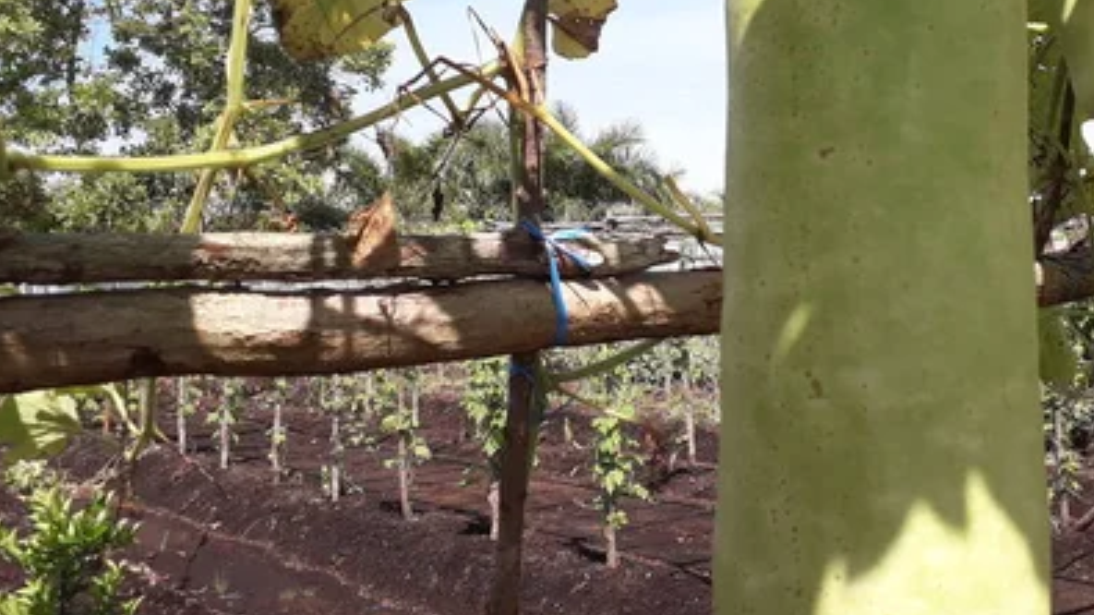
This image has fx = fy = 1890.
Find the distance between the surface at column 787, row 458 and the blue plastic tie at column 555, row 270. (Unit: metres)
Roughly 0.338 m.
Not the pixel distance, the real one: how far is the surface at column 394, row 289 from the surface at column 754, row 123, in metres?
Roughly 0.334 m.
farther from camera: the blue plastic tie at column 555, row 270 than the surface at column 78, row 358? Write 1 for yes and 0 for no.
1
What's the range from the camera to the surface at column 754, row 123, in metres?
The surface at column 754, row 123 sits about 1.062 m away.
Find the distance between the surface at column 787, row 458 and the camera. (Unit: metres)
About 1.019 m from the camera.
